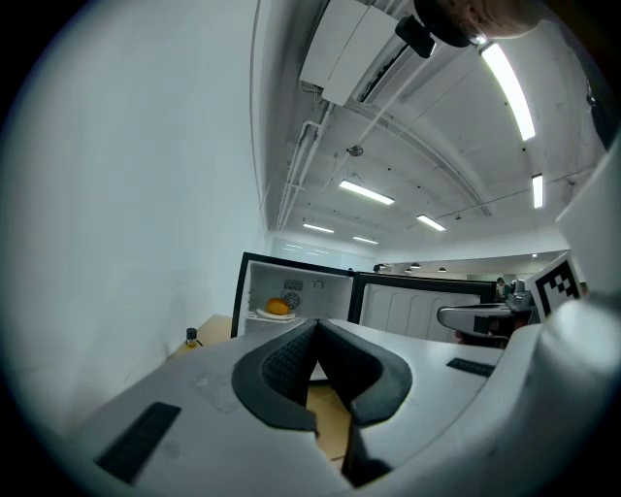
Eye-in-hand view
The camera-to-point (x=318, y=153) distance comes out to 261 cm.
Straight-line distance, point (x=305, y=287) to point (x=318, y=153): 283 cm.
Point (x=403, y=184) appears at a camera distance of 291 cm.
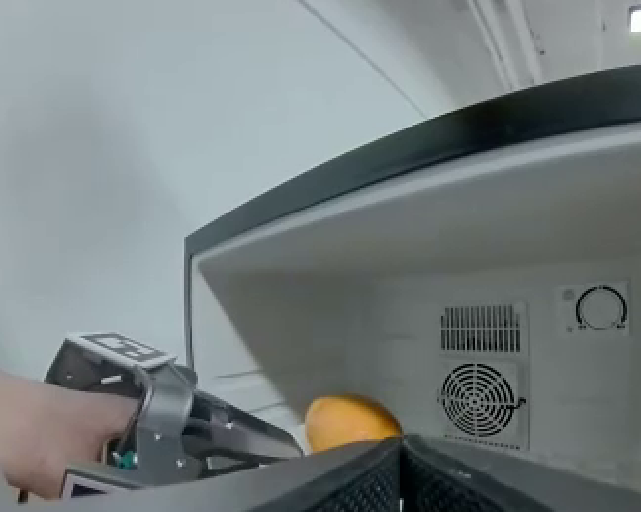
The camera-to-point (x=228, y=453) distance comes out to 18 cm.
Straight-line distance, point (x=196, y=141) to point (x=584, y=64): 338 cm.
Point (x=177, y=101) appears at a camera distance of 58 cm.
